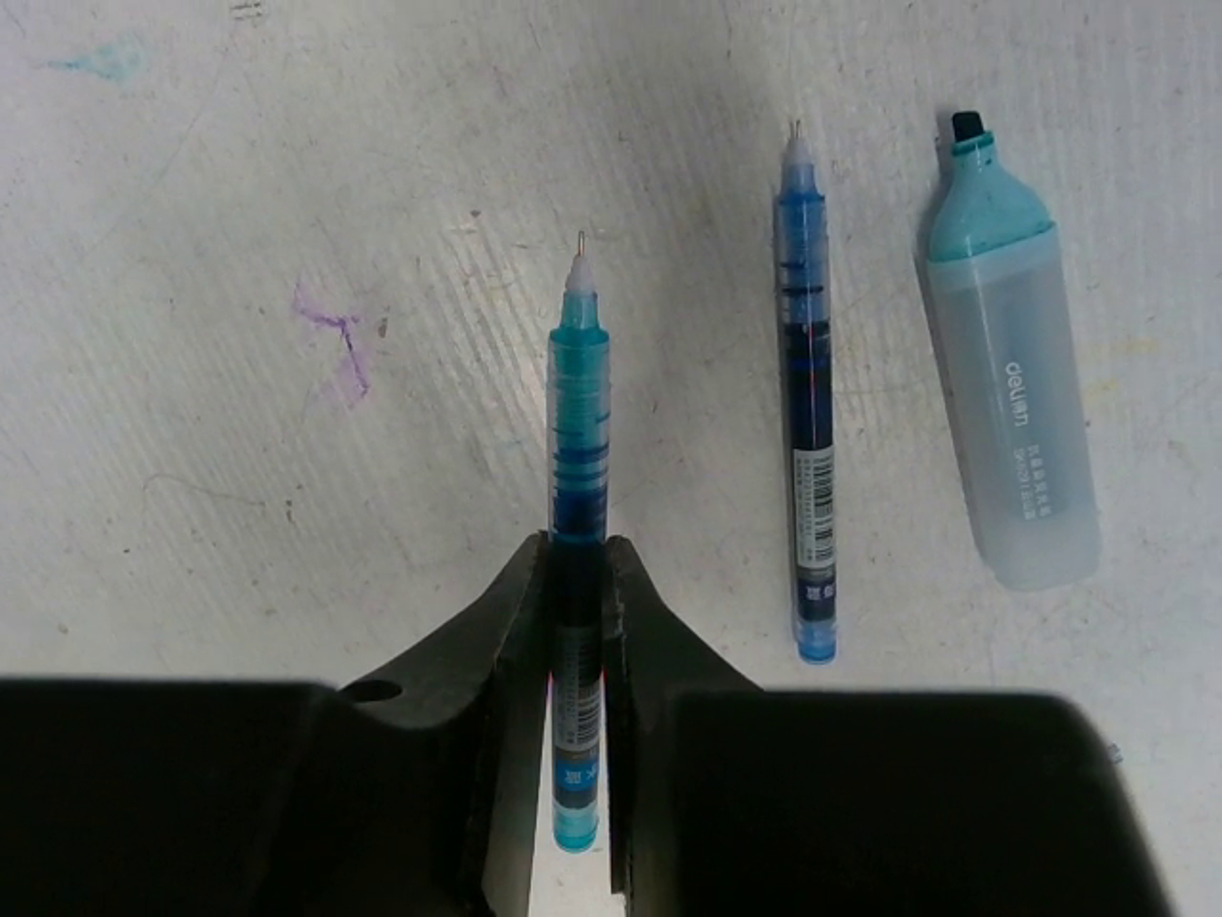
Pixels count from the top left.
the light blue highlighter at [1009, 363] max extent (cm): 10.2
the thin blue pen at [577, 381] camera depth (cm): 11.5
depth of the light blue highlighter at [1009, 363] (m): 0.147
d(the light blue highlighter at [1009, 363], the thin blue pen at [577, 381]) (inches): 3.5
